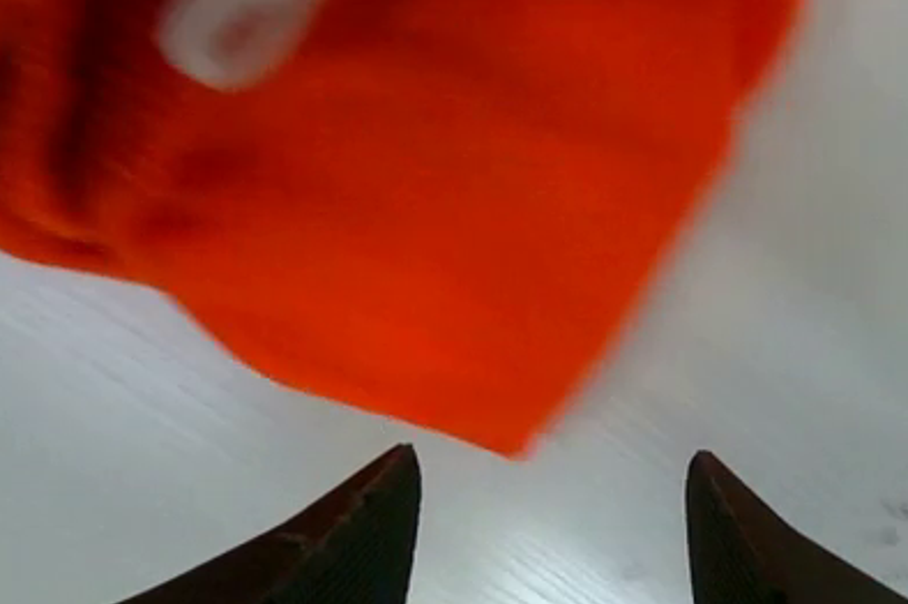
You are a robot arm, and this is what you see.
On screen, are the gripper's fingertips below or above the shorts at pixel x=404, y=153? Below.
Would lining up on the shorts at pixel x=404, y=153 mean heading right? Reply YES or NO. NO.
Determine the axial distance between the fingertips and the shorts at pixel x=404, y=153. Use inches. About 3.8 in.
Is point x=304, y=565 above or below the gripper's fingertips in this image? Below.
